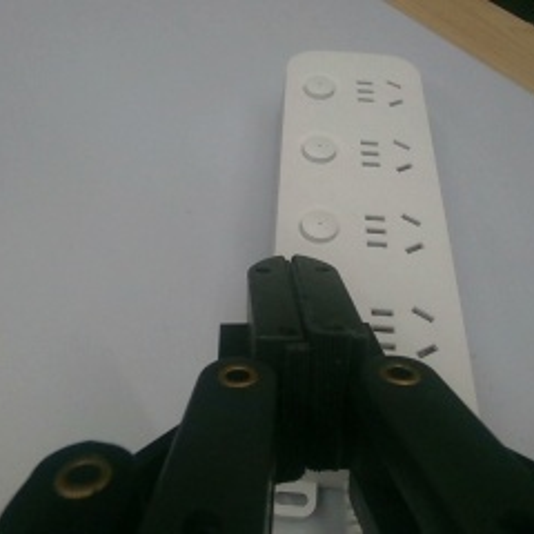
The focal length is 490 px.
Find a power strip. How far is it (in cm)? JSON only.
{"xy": [354, 167], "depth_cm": 20.5}
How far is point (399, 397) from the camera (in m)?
0.066
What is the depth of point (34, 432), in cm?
17.5
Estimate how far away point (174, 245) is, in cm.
22.1
